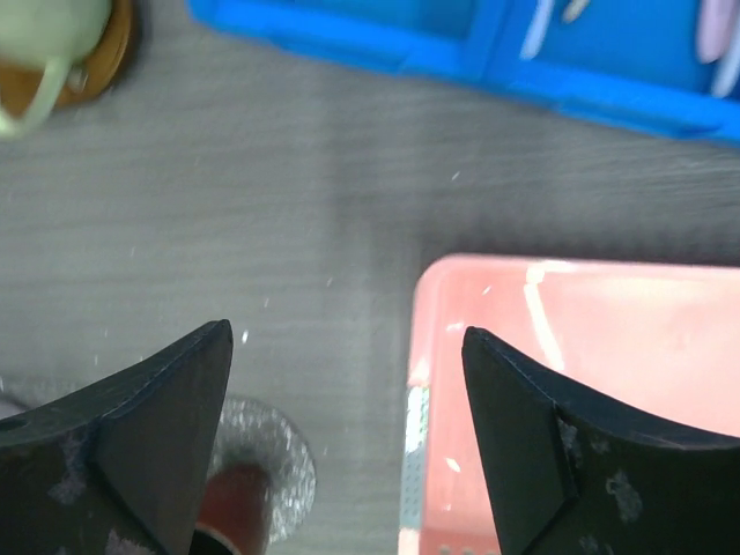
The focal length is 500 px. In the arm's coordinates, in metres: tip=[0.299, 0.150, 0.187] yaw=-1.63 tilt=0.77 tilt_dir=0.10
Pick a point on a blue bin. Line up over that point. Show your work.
Blue bin: at (392, 34)
Spot straight below the gripper: (390, 271)
Gap right in the picture ≈ 0.005 m
Gap up in the picture ≈ 0.123 m
Picture right, in the arm's axes = (cos(yaw), sin(yaw)) = (cos(-1.63), sin(-1.63)) = (-0.059, -0.998)
Picture up, in the arm's axes = (-sin(yaw), cos(yaw)) = (0.998, -0.059)
Move = gap right * picture right + gap up * picture up = 0.005 * (-0.059, -0.998) + 0.123 * (0.998, -0.059) = (0.122, -0.012) m
Goal = tip + move = (0.299, 0.150) + (0.122, -0.012) = (0.421, 0.138) m
Length of the move = sqrt(0.122^2 + (-0.012)^2) = 0.123 m
Already lined up (within 0.02 m)? 0.123 >= 0.02, so no
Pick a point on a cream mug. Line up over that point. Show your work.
Cream mug: at (38, 34)
Spot straight below the gripper: (390, 271)
Gap right in the picture ≈ -0.169 m
Gap up in the picture ≈ 0.124 m
Picture right, in the arm's axes = (cos(yaw), sin(yaw)) = (cos(-1.63), sin(-1.63)) = (-0.059, -0.998)
Picture up, in the arm's axes = (-sin(yaw), cos(yaw)) = (0.998, -0.059)
Move = gap right * picture right + gap up * picture up = -0.169 * (-0.059, -0.998) + 0.124 * (0.998, -0.059) = (0.134, 0.161) m
Goal = tip + move = (0.299, 0.150) + (0.134, 0.161) = (0.433, 0.311) m
Length of the move = sqrt(0.134^2 + 0.161^2) = 0.209 m
Already lined up (within 0.02 m)? 0.209 >= 0.02, so no
